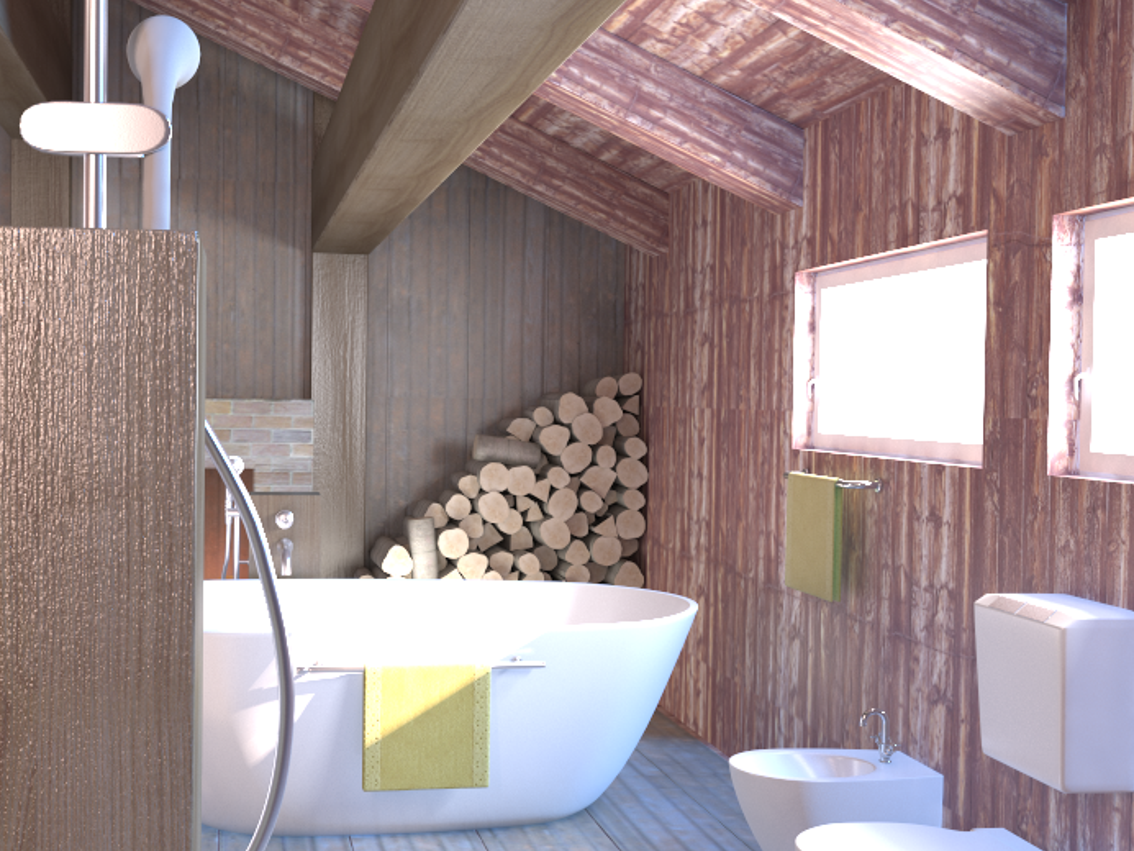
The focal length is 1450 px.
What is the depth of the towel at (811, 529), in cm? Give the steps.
Endpoints: (814, 475), (814, 595)
True size ≈ 36.4 cm
Apparent size = 595 - 475 = 120 px
Depth = focal length * true size / apparent size = 1450 * 36.4 / 120 = 439.8 cm
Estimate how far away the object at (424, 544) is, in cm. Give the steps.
Endpoints: (419, 517), (425, 579)
True size ≈ 27.3 cm
Apparent size = sqrt((425 - 419)^2 + (579 - 517)^2) = 62 px
Depth = focal length * true size / apparent size = 1450 * 27.3 / 62 = 638.5 cm
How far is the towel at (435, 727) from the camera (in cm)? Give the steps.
Endpoints: (363, 727), (489, 727)
True size ≈ 36.1 cm
Apparent size = 489 - 363 = 126 px
Depth = focal length * true size / apparent size = 1450 * 36.1 / 126 = 415.4 cm
